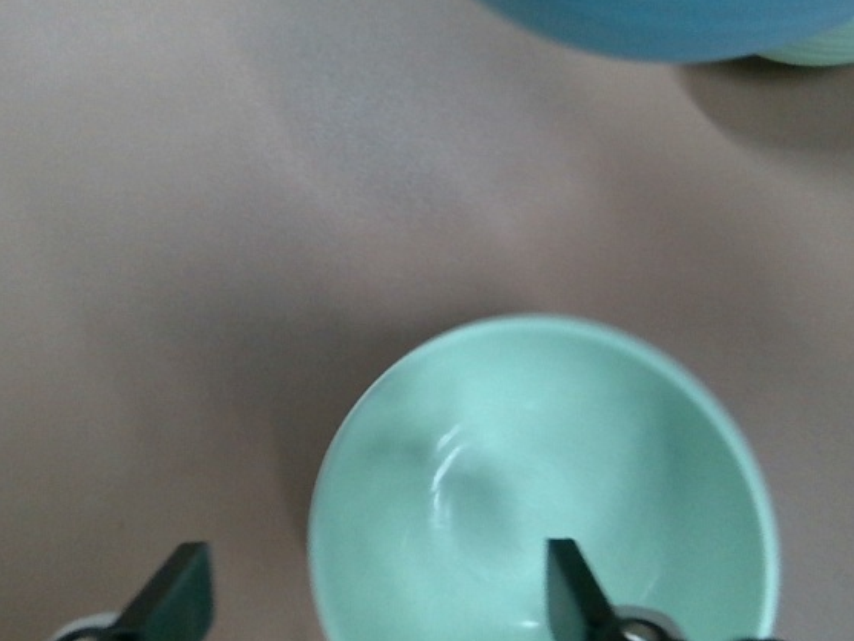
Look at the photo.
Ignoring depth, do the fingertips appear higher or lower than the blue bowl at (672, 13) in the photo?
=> Lower
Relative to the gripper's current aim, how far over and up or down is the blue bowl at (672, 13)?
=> 2.9 inches right, then 5.6 inches up
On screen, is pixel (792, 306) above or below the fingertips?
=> Above
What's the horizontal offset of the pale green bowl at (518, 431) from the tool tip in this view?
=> 2.0 inches right
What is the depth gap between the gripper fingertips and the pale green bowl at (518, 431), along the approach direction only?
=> About 2.6 inches
